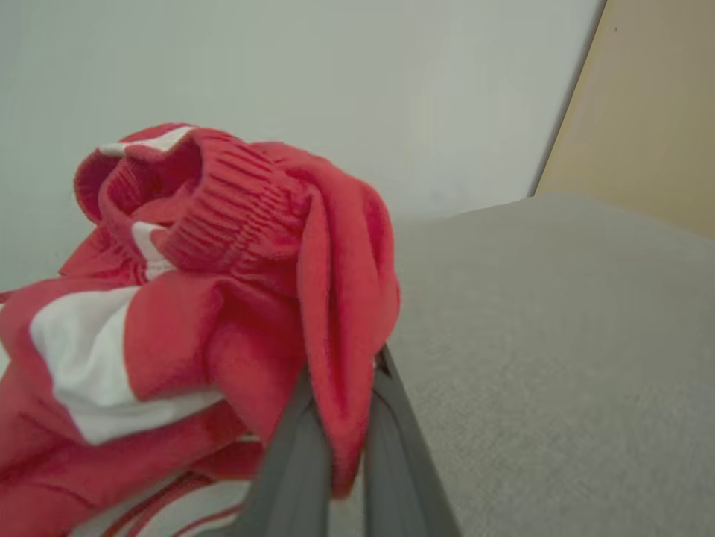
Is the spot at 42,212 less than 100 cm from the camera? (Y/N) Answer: Y
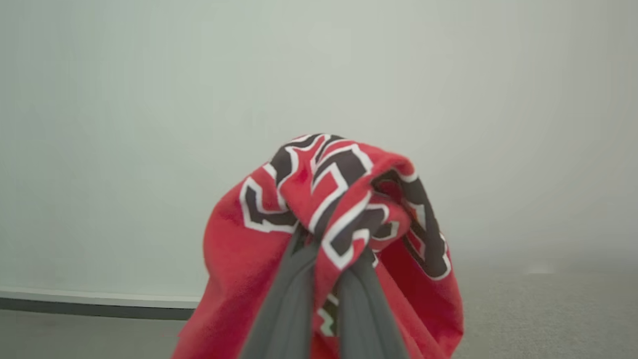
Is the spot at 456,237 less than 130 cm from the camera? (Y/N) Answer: Y
